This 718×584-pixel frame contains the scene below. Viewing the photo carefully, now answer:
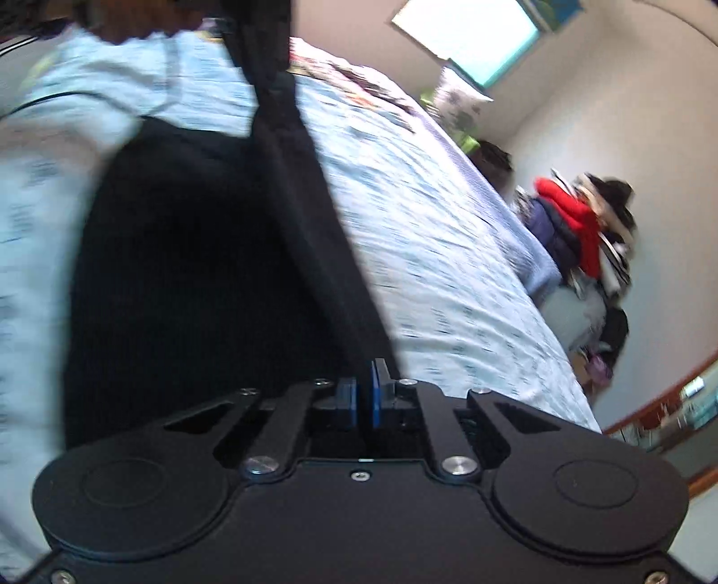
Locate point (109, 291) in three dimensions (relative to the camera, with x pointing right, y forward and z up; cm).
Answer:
(-13.5, 14.1, 0.0)

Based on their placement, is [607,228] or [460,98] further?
[460,98]

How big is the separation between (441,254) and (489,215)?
782mm

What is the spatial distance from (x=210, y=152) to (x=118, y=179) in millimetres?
100

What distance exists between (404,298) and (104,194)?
0.961 ft

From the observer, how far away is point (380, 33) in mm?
1810

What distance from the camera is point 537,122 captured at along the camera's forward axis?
249.8 centimetres

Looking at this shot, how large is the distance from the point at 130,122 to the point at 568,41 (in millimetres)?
3497

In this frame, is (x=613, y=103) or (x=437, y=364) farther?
(x=613, y=103)

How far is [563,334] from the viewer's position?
5.617 ft

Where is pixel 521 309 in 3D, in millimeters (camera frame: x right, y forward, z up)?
(297, 572, -33)

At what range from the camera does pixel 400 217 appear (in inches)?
18.49

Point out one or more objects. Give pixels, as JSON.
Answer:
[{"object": "pants", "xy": [202, 270]}]

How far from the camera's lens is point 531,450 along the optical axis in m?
0.056

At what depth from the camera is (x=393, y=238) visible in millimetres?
411

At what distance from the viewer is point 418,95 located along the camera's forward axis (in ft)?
7.316

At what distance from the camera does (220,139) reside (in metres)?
0.300

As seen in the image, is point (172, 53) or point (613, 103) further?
point (613, 103)
